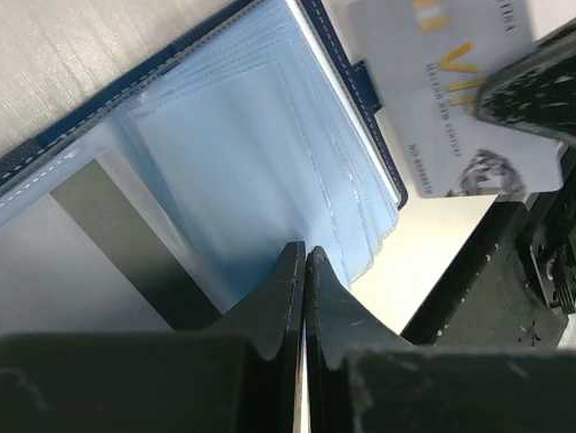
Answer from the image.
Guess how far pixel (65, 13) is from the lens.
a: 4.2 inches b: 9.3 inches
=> a
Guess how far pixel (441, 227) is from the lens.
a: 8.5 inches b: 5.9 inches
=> a
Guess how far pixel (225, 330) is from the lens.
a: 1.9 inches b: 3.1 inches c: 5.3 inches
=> b
